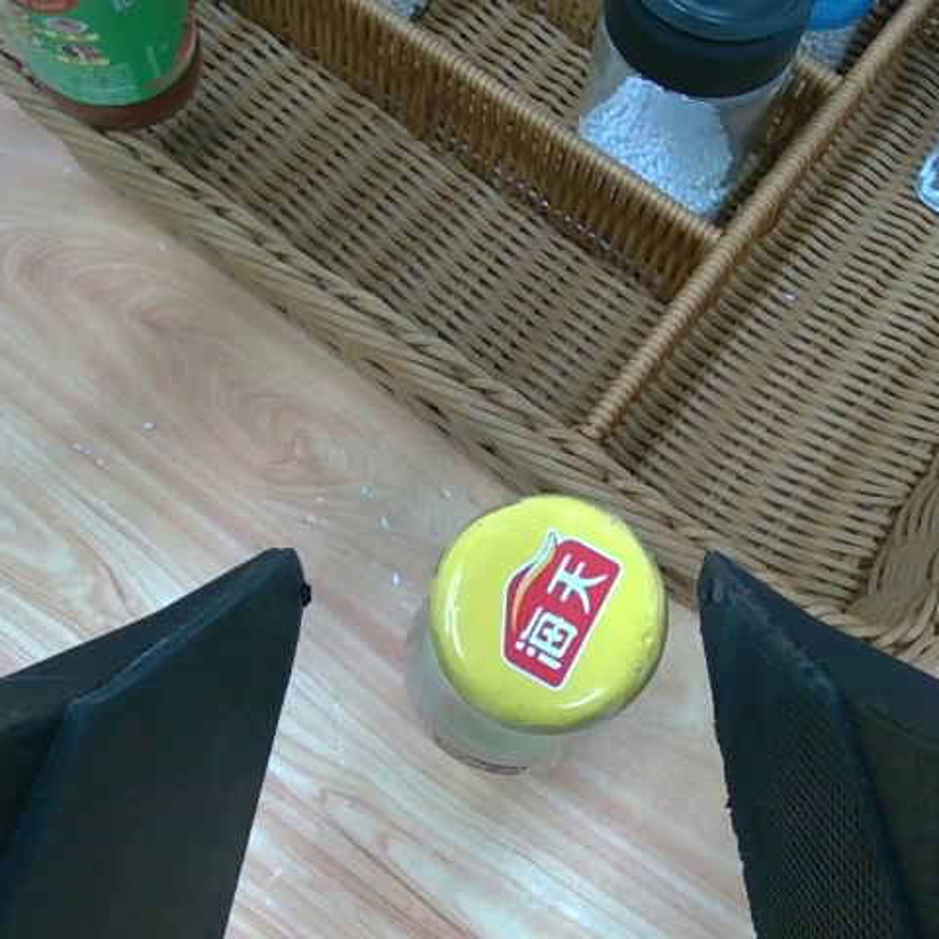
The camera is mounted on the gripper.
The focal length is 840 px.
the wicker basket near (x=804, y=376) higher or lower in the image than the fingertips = Higher
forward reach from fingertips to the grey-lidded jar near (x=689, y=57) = 16.9cm
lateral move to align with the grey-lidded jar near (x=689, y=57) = Right 5.4cm
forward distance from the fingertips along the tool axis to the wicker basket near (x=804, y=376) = 15.7cm
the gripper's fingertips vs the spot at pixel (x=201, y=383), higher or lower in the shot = Lower
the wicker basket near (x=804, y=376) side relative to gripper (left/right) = Right
